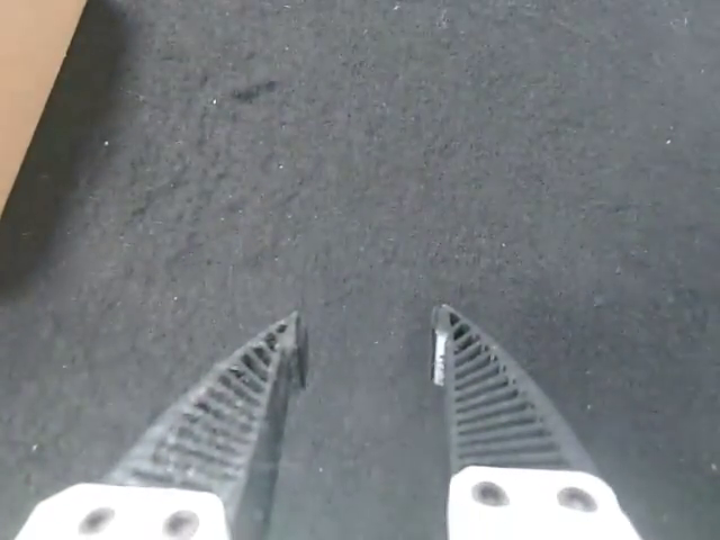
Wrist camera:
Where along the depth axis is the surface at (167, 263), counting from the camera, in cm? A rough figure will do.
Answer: 20 cm
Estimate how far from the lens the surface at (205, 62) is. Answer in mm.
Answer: 223 mm
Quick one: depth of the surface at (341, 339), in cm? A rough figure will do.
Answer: 19 cm
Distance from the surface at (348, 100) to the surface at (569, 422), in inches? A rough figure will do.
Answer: 6 in
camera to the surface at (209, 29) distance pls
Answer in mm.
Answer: 227 mm
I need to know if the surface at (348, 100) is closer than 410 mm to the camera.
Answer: yes
